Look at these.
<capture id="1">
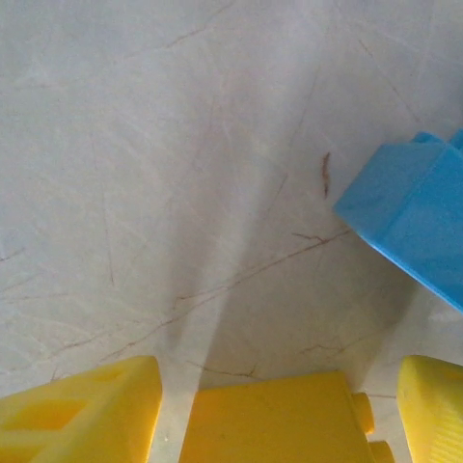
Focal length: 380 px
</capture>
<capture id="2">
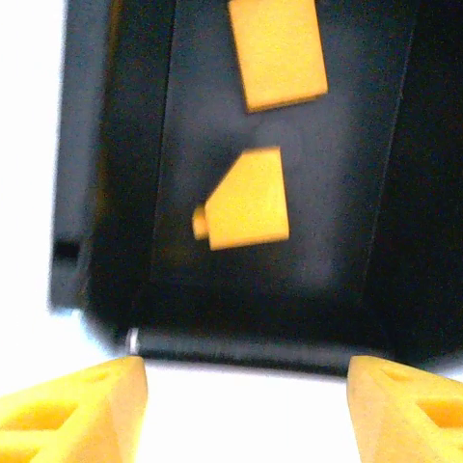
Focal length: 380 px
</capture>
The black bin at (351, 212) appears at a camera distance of 0.17 m.
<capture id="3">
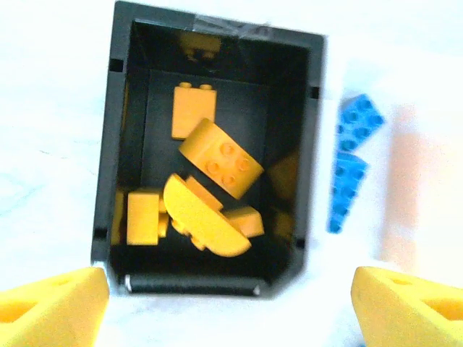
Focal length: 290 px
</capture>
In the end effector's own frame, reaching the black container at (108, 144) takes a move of 0.06 m left, 0.02 m up and 0.07 m forward.
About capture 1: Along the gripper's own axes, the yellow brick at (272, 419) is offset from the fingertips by 0.00 m left, 0.00 m down and 0.01 m back.
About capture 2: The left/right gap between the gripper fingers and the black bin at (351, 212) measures 0.05 m right.
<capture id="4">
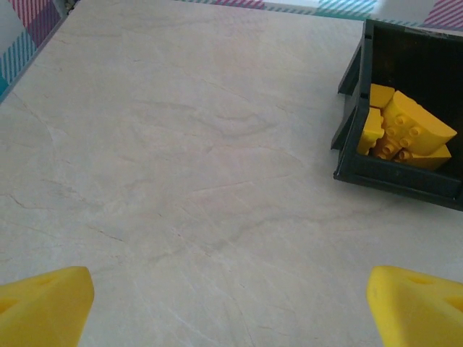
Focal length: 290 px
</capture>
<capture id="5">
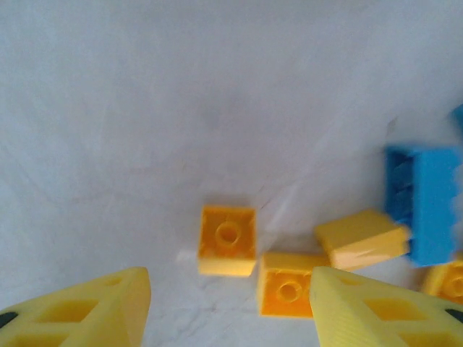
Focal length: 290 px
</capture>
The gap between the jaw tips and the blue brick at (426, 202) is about 0.12 m.
